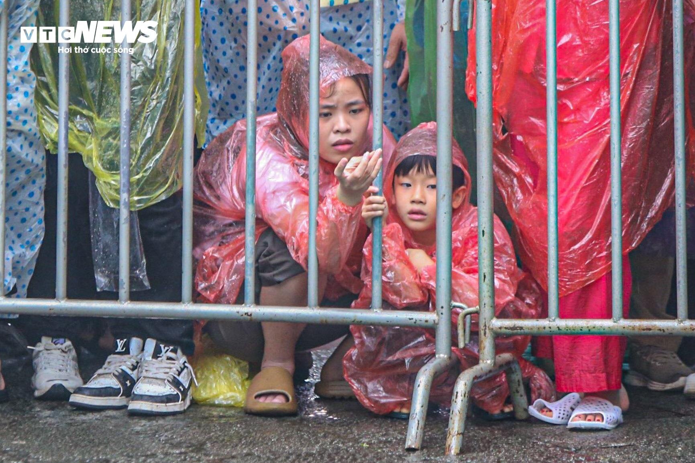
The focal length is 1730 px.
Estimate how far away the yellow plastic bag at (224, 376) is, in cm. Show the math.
Opposite edges: (195, 379), (249, 379)
Actual size ≈ 15.1 cm
Size in pixels = 249 − 195 = 54 px
Distance = focal length × actual size ÷ size in pixels = 1730 × 15.1 ÷ 54 = 483.8 cm
